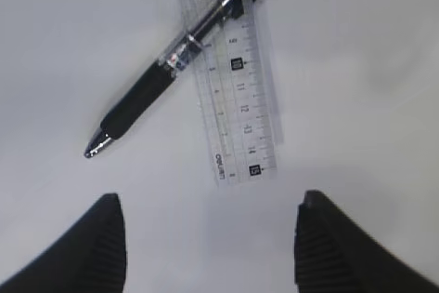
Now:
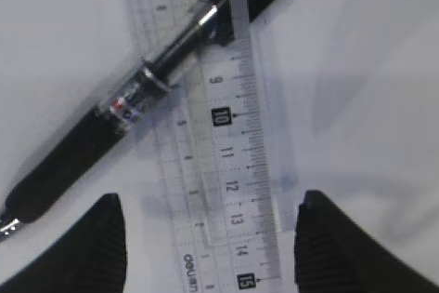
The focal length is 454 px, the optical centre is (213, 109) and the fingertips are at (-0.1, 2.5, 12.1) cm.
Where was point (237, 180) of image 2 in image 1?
[247, 104]
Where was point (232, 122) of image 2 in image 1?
[243, 67]
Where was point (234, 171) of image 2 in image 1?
[245, 99]
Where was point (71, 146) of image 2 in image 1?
[143, 86]
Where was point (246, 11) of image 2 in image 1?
out of view
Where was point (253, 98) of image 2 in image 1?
[256, 51]
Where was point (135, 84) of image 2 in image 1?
[183, 45]
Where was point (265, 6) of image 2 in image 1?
out of view
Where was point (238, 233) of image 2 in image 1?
[249, 138]
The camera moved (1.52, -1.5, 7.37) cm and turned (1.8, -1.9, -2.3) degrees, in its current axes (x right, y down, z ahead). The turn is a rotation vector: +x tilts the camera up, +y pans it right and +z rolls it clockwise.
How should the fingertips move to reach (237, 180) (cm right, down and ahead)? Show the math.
Same point in image 1: (247, 104)
Lens distortion: small
Without the rotation = (247, 104) rotated by (-1.8, 1.9, 2.3) degrees = (262, 120)
Disparity in y = 120 − 180 = -60 px
Pixels from centre = 120 − 109 = 11 px
Depth = (focal length × move down − pixels from centre × move ahead) / disparity = (454 × (-1.5) − 11 × 7.37) / (-60) = (-681 − 81.07) / (-60) = -762.07 / (-60) = 12.7 cm
Right of the camera = (x − centre x) × depth / focal length = (237 − 213) × 12.7 / 454 = 0.7 cm
Down from the camera = (y − centre y) × depth / focal length = (180 − 109) × 12.7 / 454 = 2.0 cm
From the fingertips = (right, down, depth) − fingertips = (0.7, 2.0, 12.7) − (-0.1, 2.5, 12.1) = (0.8, -0.5, 0.6) cm
Between the fingers? maybe
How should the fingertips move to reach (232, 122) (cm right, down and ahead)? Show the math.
Same point in image 1: (243, 67)
Lens distortion: small
Without the rotation = (243, 67) rotated by (-1.8, 1.9, 2.3) degrees = (259, 83)
Disparity in y = 83 − 122 = -39 px
Pixels from centre = 83 − 109 = -26 px
Depth = (focal length × move down − pixels from centre × move ahead) / disparity = (454 × (-1.5) − (-26) × 7.37) / (-39) = (-681 − (-191.62)) / (-39) = -489.38 / (-39) = 12.5 cm
Right of the camera = (x − centre x) × depth / focal length = (232 − 213) × 12.5 / 454 = 0.5 cm
Down from the camera = (y − centre y) × depth / focal length = (122 − 109) × 12.5 / 454 = 0.4 cm
From the fingertips = (right, down, depth) − fingertips = (0.5, 0.4, 12.5) − (-0.1, 2.5, 12.1) = (0.6, -2.1, 0.4) cm
Between the fingers? no
